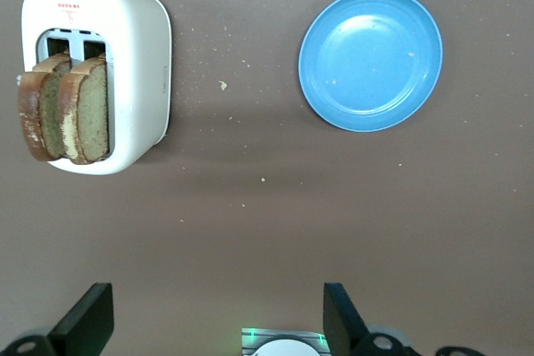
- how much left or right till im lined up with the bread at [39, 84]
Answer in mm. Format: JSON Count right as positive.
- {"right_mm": -186}
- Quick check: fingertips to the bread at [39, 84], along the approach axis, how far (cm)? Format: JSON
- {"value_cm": 19.0}
